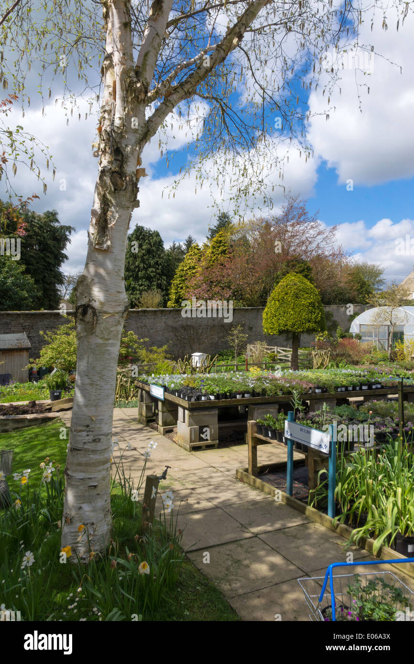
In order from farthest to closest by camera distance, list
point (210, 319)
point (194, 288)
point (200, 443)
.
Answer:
point (194, 288)
point (210, 319)
point (200, 443)

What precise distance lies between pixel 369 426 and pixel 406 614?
269cm

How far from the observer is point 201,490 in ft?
15.0

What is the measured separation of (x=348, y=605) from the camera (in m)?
2.46

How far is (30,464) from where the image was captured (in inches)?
215

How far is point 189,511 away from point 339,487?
4.82ft

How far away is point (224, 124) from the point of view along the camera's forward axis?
4863 mm

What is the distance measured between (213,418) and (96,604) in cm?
422

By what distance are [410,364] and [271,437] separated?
909cm

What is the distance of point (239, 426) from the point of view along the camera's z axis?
7.12 m

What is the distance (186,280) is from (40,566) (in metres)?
23.6

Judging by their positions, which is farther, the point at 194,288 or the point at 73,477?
the point at 194,288

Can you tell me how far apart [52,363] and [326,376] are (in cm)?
738

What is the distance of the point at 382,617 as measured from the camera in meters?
1.95

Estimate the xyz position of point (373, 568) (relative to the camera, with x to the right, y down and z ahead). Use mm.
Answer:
(1215, 1732, 2939)

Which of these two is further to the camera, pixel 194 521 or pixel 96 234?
pixel 194 521

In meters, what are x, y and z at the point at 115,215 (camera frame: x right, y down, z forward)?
(-0.62, -0.79, 2.74)

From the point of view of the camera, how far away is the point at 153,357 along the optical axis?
11461mm

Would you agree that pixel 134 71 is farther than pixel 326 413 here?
No

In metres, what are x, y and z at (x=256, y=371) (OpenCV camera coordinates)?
(1.03, 0.84, 8.45)

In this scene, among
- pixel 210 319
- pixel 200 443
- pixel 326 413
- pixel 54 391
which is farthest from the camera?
pixel 210 319

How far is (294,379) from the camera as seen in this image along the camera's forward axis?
7730 mm

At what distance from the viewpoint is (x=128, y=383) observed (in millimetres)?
10578
